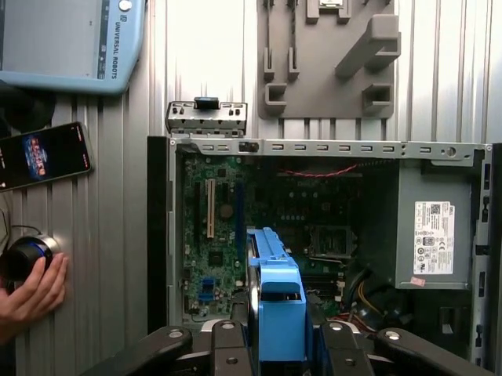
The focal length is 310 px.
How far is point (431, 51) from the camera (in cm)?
47.2
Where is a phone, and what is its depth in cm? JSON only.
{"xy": [43, 156], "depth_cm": 45.9}
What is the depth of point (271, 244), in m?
0.209
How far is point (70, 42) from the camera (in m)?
0.435
